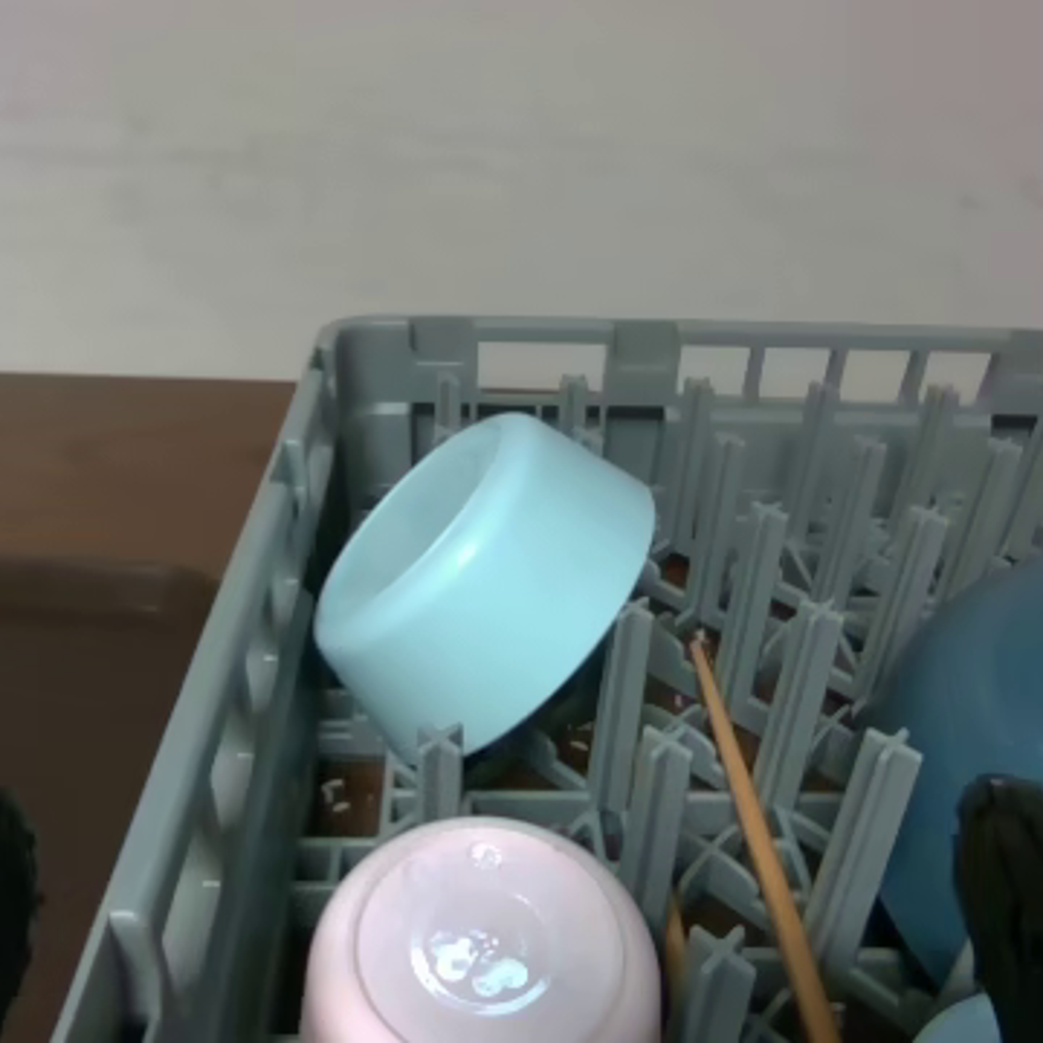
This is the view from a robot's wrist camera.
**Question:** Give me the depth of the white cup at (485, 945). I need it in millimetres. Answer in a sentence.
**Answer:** The estimated depth of the white cup at (485, 945) from the camera is 150 mm.

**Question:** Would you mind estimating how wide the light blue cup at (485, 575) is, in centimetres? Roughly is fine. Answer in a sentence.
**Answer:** Measured across, the light blue cup at (485, 575) comes to 10 cm.

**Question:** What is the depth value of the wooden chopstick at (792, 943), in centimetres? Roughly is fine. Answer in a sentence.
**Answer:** The range from the camera to the wooden chopstick at (792, 943) is 25 cm.

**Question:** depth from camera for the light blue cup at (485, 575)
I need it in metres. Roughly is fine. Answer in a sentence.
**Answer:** Seen from the camera, the light blue cup at (485, 575) lies at a depth of 0.25 m.

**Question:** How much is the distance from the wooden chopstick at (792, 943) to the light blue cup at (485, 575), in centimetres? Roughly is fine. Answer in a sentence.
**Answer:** distance from the wooden chopstick at (792, 943) to the light blue cup at (485, 575) is roughly 13 cm

